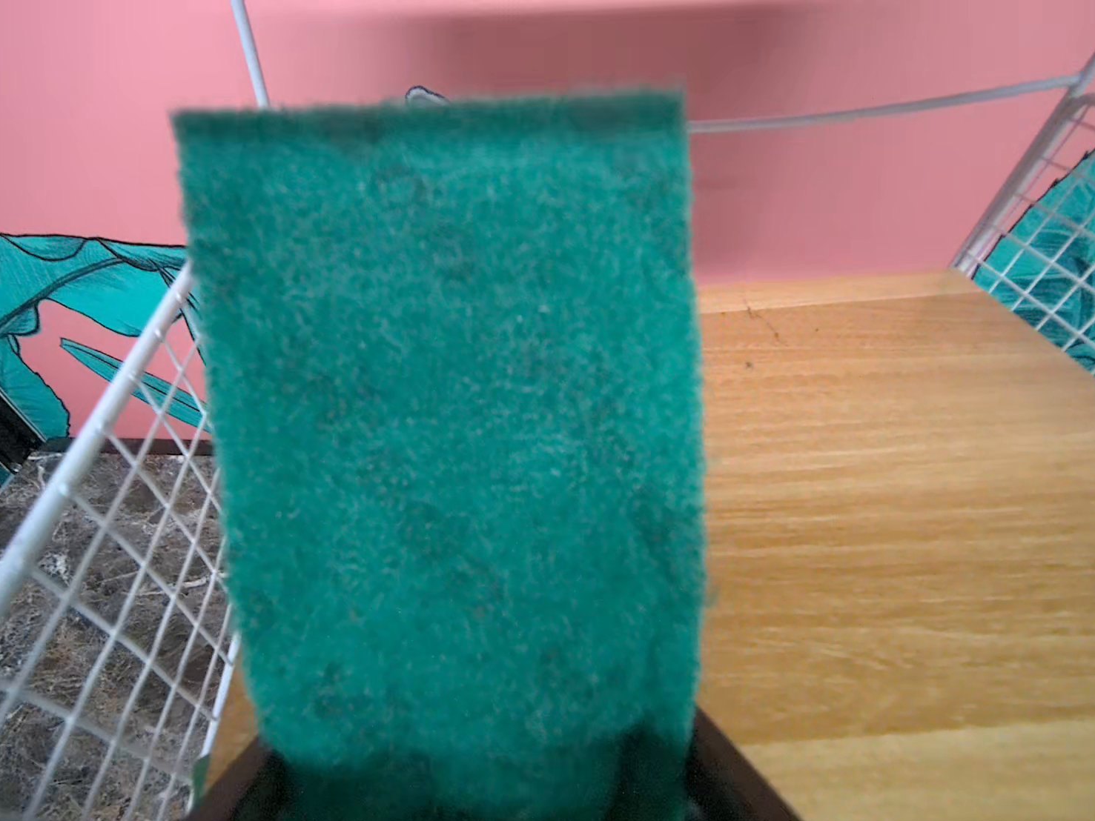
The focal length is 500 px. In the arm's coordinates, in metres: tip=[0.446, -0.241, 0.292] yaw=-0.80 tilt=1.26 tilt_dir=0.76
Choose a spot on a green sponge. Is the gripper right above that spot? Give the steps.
Green sponge: pixel (440, 261)
Spot straight below the gripper: (476, 760)
Offset right in the image ≈ -0.005 m
Offset up in the image ≈ 0.026 m
Image right, in the arm's axes = (cos(yaw), sin(yaw)) = (cos(-0.80), sin(-0.80)) = (0.697, -0.717)
Image up, in the arm's axes = (-sin(yaw), cos(yaw)) = (0.717, 0.697)
Move = offset right · image right + offset up · image up = -0.005 · (0.697, -0.717) + 0.026 · (0.717, 0.697) = (0.015, 0.022) m
New position = tip + move = (0.446, -0.241) + (0.015, 0.022) = (0.461, -0.219) m
Distance to move = √(0.015² + 0.022²) = 0.027 m
Lined up (within 0.02 m)? 0.027 ≥ 0.02, so no
